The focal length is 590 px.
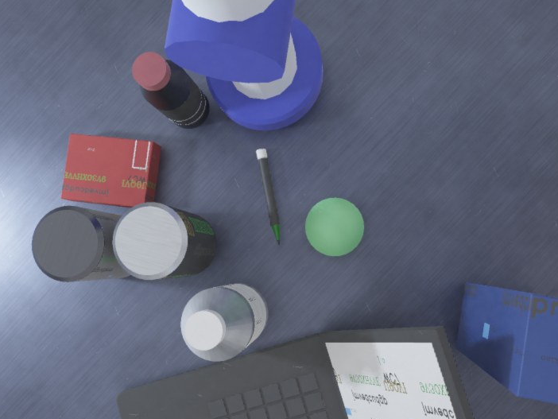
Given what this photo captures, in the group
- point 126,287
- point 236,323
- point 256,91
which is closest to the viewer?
point 236,323

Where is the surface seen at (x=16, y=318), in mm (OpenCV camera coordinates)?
(-282, 117, 628)

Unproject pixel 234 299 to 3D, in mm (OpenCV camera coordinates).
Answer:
(-38, 75, 492)

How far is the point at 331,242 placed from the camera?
54.6cm

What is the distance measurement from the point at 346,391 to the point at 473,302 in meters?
0.142

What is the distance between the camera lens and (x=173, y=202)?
0.620 metres

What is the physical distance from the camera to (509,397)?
0.566 metres

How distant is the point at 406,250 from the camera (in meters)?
0.588

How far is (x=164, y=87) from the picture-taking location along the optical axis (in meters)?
0.514

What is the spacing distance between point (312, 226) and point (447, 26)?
0.829 feet

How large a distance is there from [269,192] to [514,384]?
0.991 ft

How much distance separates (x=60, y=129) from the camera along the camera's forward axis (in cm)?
64.1

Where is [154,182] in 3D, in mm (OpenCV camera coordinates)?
(-131, -28, 617)

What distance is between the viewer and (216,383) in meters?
0.586

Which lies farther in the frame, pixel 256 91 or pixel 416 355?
pixel 256 91

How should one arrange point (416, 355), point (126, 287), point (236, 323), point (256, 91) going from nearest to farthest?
point (416, 355), point (236, 323), point (256, 91), point (126, 287)

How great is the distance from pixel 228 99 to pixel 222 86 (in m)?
0.016

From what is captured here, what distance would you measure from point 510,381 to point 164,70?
0.358 metres

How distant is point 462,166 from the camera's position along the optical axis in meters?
0.590

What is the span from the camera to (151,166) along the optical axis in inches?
23.70

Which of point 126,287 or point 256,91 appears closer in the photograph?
point 256,91

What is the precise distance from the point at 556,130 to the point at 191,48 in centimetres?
37.8

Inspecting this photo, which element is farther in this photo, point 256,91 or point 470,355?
point 256,91
